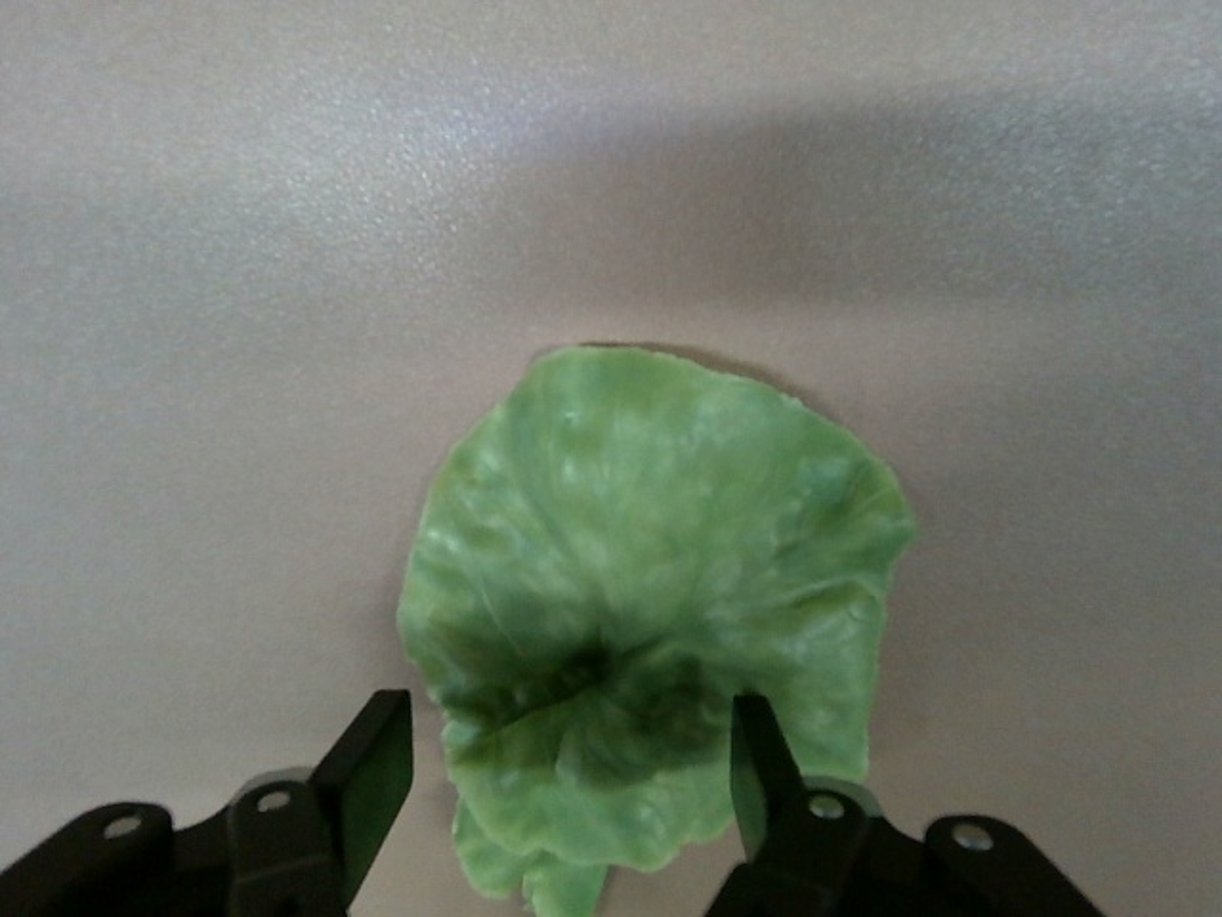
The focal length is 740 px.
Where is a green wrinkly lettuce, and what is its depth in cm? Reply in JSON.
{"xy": [655, 543], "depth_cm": 14.6}
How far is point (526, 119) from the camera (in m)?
0.128
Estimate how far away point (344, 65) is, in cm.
12.7
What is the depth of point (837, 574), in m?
0.148
